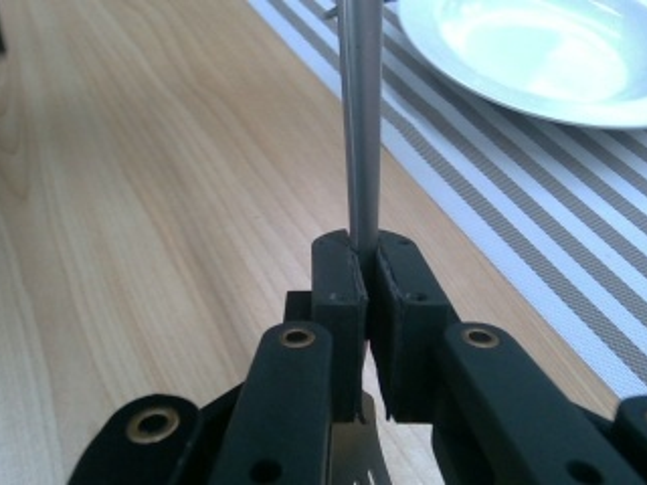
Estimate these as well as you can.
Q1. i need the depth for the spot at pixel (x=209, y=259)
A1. 223 mm

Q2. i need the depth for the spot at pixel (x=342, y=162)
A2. 259 mm

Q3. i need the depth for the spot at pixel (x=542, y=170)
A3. 256 mm

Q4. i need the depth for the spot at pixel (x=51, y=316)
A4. 205 mm

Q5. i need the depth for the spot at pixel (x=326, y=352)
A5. 67 mm

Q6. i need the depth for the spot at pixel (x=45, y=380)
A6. 188 mm

